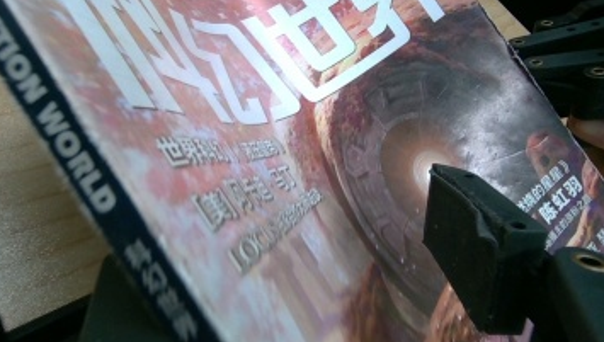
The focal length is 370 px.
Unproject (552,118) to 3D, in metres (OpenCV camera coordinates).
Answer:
(0.086, -0.018, 0.125)

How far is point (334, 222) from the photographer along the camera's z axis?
0.109m

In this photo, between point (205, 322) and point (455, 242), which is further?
point (455, 242)

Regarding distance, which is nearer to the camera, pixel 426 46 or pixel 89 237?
pixel 89 237

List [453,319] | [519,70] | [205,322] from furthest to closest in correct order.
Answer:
[519,70] → [453,319] → [205,322]

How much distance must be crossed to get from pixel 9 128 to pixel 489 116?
0.464 ft

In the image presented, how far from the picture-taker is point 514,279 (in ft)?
0.220

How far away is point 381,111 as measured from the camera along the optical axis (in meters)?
0.132

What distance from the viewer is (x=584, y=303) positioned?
0.052 m

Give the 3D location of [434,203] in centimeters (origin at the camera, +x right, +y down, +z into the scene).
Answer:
(3.3, 0.8, 9.3)

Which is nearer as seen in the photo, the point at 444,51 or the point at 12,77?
the point at 12,77

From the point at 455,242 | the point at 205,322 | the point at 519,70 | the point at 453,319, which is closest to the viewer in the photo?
the point at 205,322

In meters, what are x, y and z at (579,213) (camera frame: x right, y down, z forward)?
(0.089, 0.014, 0.117)

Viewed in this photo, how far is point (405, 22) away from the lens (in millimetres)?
141

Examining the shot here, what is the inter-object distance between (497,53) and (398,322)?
0.338 feet

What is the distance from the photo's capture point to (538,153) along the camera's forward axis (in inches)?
4.70

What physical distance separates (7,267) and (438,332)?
4.35 inches

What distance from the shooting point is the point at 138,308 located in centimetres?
5.2

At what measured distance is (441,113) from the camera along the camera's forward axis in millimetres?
132

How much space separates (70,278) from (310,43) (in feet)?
0.342

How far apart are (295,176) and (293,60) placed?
48 millimetres

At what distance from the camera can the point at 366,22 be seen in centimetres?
14.0

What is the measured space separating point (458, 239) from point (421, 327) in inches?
1.55
